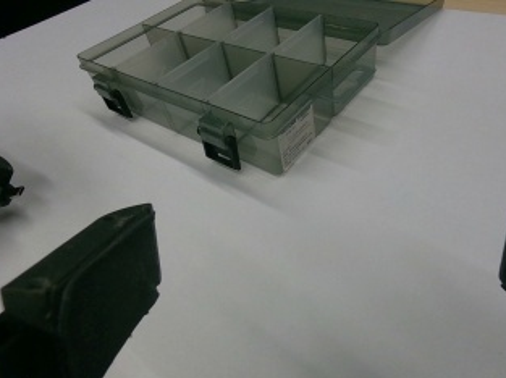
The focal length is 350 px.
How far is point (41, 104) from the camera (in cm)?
31.2
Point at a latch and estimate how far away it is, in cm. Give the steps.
Location: (215, 131)
Edges: (210, 115), (227, 166)
Span in the image = √((227 - 210)² + (166 - 115)²) = 54 px
True span ≈ 3.3 cm
Distance = focal length · true span / span in the image = 350 · 3.3 / 54 = 21.4 cm
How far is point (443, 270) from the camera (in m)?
0.16
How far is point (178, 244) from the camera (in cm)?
19.1
